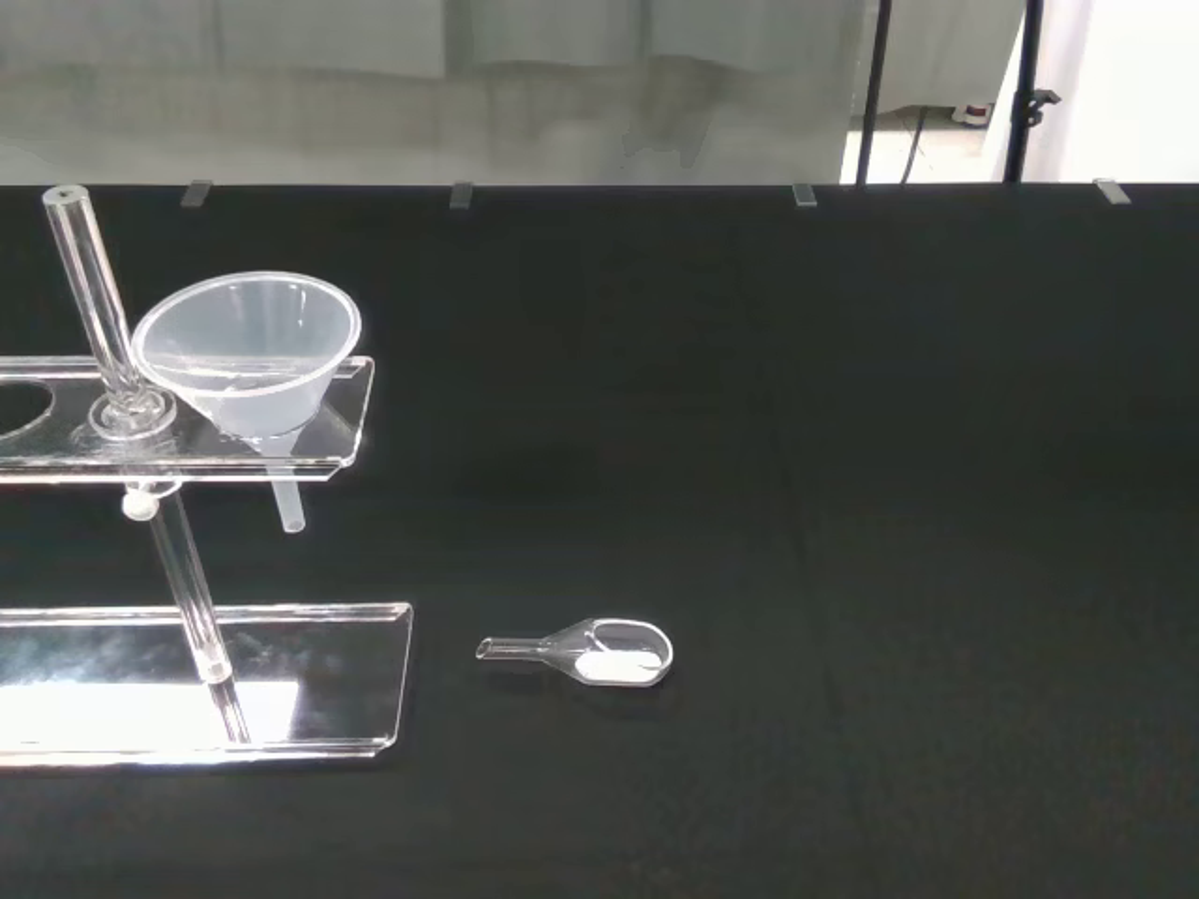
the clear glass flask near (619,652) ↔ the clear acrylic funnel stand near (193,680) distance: 9 in
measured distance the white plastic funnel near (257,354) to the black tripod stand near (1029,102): 41 in
